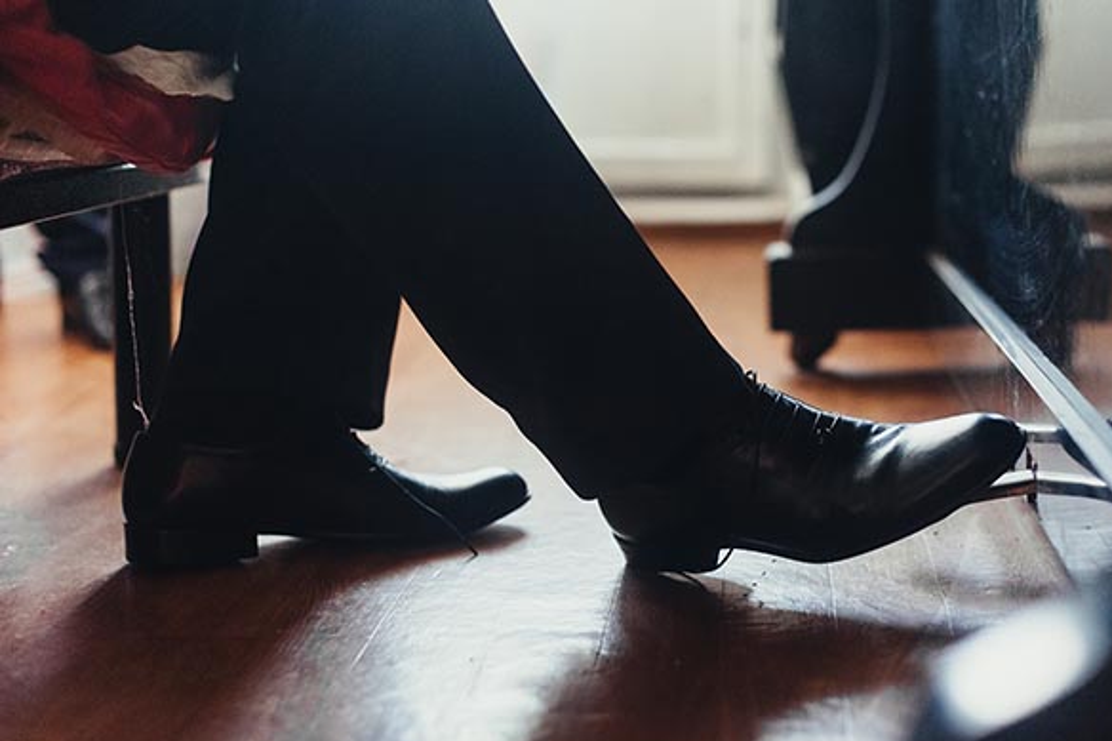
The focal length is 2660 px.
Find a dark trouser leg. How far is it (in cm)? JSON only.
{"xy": [277, 311], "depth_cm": 194.8}
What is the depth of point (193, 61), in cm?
180.4
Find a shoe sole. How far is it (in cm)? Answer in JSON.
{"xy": [724, 541], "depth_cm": 179.5}
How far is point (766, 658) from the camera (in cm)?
168.6
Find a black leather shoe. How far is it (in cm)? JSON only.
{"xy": [810, 486], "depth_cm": 175.5}
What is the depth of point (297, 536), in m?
1.961
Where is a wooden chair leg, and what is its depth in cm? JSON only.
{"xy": [139, 311], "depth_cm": 223.7}
